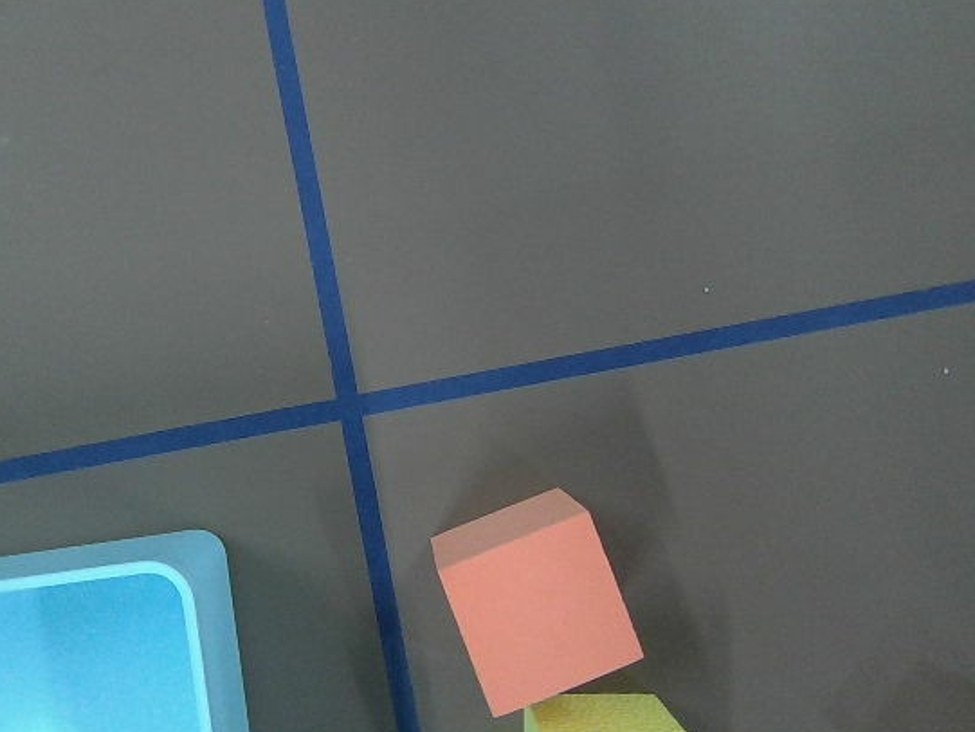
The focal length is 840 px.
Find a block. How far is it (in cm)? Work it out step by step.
Location: (525, 570)
Endpoints: (460, 628), (610, 570)
Size in the image = √((610 − 460)² + (628 − 570)²) = 161 px
True size ≈ 6.2 cm
Distance from the camera = focal length × true size ÷ size in the image = 840 × 6.2 ÷ 161 = 32.3 cm
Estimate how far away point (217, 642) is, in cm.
31.8
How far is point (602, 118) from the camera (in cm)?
38.6
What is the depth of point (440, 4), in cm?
38.6
